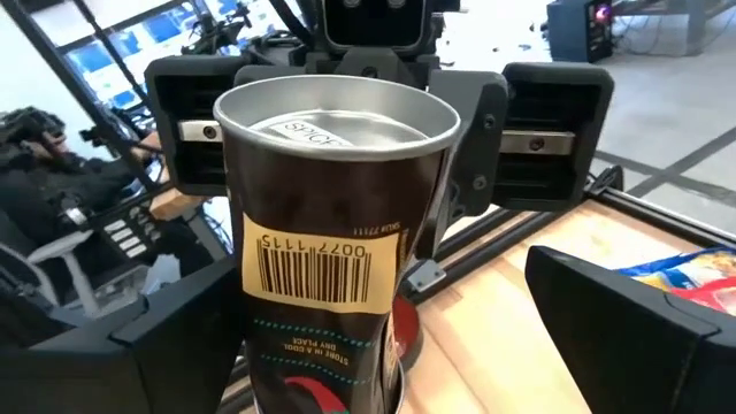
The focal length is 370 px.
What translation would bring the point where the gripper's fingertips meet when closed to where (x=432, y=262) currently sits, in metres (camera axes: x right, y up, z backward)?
(0.092, -0.070, -0.479)

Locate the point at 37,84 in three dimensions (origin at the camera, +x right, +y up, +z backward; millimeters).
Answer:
(-2429, 896, -2739)

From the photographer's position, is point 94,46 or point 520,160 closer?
point 520,160

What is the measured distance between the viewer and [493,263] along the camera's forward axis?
575mm

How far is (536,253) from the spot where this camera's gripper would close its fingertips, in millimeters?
41

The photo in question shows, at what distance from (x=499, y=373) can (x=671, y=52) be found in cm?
322.5

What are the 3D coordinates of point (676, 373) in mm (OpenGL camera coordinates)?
(55, -30, -66)

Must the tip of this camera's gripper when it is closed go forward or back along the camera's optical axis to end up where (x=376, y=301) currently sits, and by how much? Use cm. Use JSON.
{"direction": "back", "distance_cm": 3.2}

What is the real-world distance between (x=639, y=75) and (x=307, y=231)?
3.20m

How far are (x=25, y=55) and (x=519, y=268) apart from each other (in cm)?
367.2

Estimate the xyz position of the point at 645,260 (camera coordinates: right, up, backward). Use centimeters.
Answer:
(36.4, -7.1, -48.6)

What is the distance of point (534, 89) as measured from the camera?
0.15 m

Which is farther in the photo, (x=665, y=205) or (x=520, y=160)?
(x=665, y=205)

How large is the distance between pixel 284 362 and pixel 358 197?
0.05 metres

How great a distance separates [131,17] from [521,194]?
433.9 centimetres

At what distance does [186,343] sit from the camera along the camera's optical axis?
7.2 cm

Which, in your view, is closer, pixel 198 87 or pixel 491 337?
pixel 198 87

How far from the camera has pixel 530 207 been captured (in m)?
0.16

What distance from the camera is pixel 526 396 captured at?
1.330 feet

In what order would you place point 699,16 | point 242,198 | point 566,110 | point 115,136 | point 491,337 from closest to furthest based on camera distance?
point 242,198 → point 566,110 → point 491,337 → point 115,136 → point 699,16

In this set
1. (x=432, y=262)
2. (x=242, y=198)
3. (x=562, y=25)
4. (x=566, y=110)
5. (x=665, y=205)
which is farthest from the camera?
(x=562, y=25)

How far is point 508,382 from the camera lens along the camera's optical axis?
0.42 m

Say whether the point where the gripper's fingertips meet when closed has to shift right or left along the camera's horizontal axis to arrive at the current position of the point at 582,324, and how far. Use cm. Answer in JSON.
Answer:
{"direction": "right", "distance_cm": 4.1}

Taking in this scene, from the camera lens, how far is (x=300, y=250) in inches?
2.77

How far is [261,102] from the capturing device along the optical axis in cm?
8.4

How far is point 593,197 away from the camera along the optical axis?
0.60 meters

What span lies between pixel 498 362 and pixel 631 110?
92.81 inches
